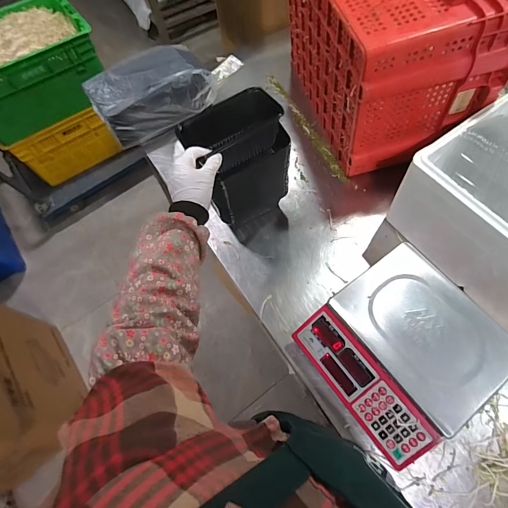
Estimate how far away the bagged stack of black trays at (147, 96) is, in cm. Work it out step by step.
Opposite edges: (100, 119), (205, 67)
True span: about 34.8 cm
Span in pixels = sqrt((205 - 100)^2 + (119 - 67)^2) = 117 px
Focal length: about 330 px
Distance = focal length * true span / span in pixels = 330 * 34.8 / 117 = 98.2 cm
